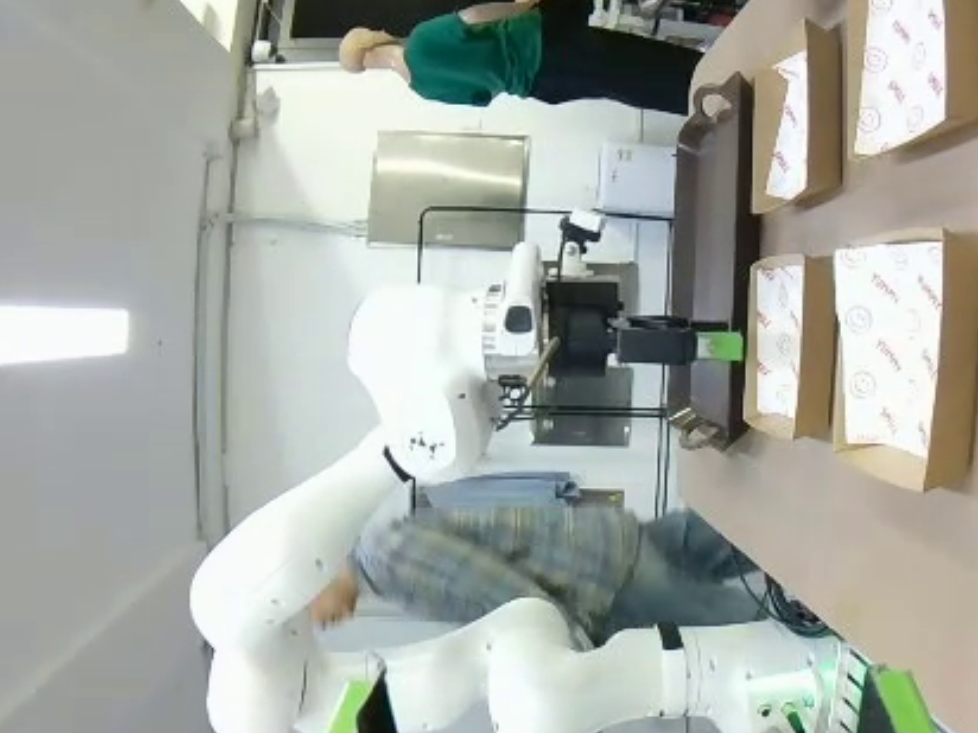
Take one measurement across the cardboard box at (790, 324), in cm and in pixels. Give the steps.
Physical size ≈ 14.6 cm
Endpoints: (786, 438), (794, 255)
Size in pixels = √((794 - 786)² + (438 - 255)²) = 183 px
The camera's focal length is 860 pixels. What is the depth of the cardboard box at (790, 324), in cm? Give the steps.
Distance = focal length · physical size / size in pixels = 860 · 14.6 / 183 = 68.6 cm
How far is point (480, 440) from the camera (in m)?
0.771
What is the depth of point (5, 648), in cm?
213.3
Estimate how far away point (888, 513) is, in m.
0.542
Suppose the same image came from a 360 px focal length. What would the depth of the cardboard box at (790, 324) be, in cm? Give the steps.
Distance = focal length · physical size / size in pixels = 360 · 14.6 / 183 = 28.7 cm
